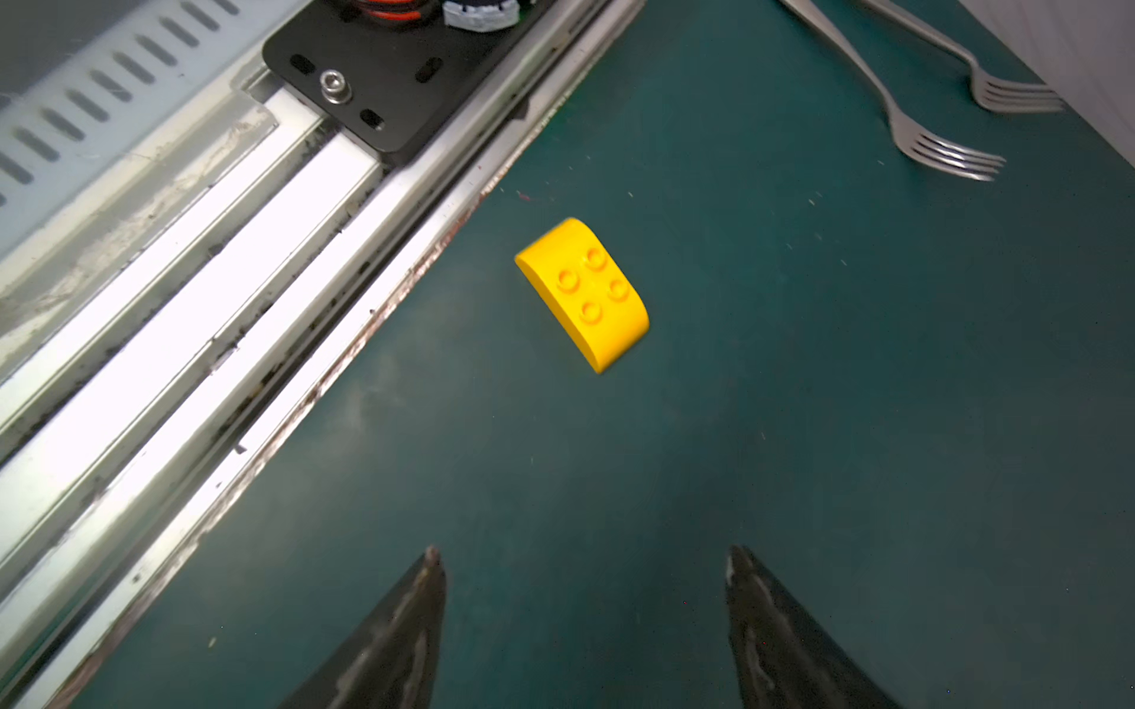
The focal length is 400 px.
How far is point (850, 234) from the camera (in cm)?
25.1
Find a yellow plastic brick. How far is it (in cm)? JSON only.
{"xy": [581, 284], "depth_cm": 18.5}
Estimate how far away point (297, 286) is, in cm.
17.0
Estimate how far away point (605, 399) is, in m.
0.20
